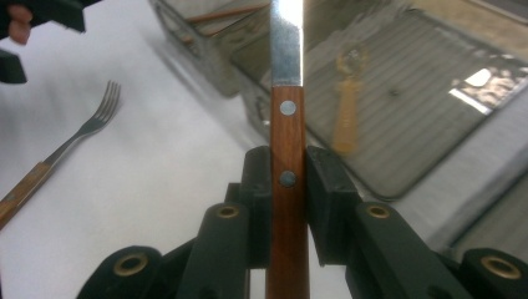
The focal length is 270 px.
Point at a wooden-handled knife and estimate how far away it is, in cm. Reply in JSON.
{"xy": [287, 277], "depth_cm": 8.0}
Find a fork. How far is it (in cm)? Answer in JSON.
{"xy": [16, 197], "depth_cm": 24.1}
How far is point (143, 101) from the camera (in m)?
0.297
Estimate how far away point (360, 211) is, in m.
0.067
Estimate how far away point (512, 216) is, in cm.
19.7
